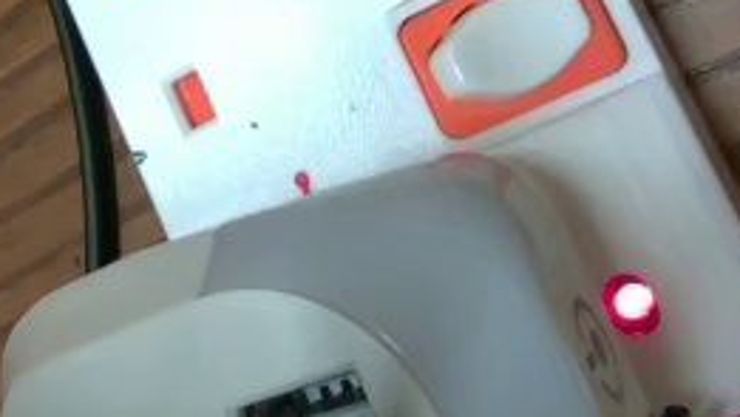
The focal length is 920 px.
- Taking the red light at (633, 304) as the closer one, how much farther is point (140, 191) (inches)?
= 2.0
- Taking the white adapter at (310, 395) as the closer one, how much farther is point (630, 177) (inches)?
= 0.9
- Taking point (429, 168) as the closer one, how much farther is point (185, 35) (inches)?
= 1.2
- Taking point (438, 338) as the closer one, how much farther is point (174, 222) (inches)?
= 1.8
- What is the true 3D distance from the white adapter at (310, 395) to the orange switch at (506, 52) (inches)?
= 1.8
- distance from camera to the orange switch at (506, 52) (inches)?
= 4.2
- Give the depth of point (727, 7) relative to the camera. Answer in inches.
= 4.8
